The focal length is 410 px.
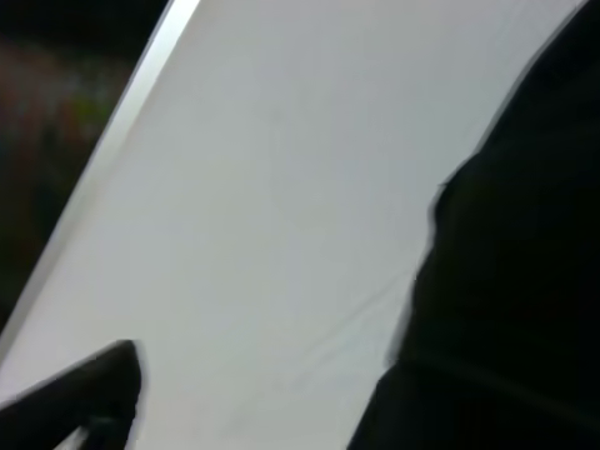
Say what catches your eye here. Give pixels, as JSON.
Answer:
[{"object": "clothes", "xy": [586, 250]}]

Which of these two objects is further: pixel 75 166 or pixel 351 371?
pixel 75 166

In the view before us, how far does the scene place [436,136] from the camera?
0.225 meters

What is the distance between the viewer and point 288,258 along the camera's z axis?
11.35 inches

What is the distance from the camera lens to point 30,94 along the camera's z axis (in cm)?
169.8

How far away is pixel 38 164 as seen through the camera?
162.6 cm

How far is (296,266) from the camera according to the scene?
0.291 metres

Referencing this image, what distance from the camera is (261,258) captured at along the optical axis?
29.3 centimetres

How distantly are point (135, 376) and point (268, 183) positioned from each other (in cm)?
17.7

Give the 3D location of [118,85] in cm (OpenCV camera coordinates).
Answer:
(-79.2, -61.1, 183.2)

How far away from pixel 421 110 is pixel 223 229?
154 mm

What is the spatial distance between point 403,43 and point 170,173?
0.166 metres

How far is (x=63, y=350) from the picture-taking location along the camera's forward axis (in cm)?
39.5

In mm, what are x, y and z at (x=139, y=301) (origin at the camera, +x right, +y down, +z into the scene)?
(-130, 63, 341)

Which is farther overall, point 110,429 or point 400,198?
point 400,198

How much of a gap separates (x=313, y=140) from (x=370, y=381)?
20.9cm

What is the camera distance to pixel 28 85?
5.598 ft

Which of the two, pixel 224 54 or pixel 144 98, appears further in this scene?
pixel 144 98
